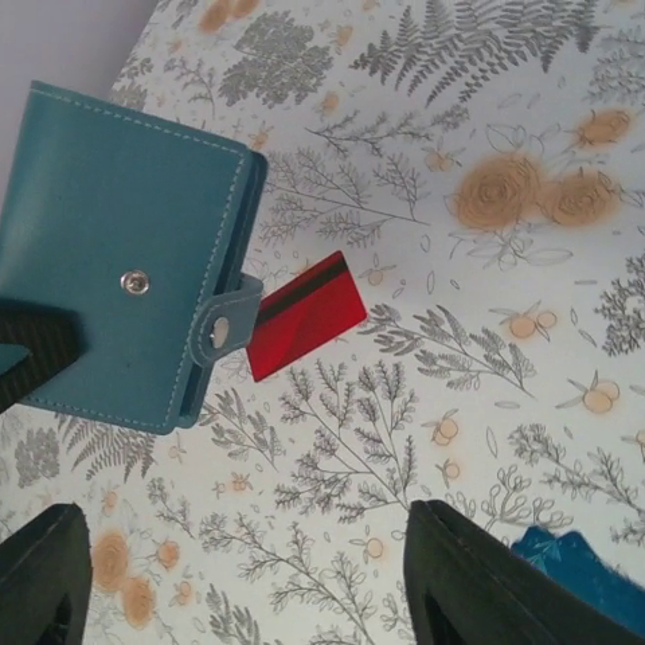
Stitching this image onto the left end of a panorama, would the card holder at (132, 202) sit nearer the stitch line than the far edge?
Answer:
No
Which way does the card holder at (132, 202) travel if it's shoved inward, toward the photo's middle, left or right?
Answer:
Right
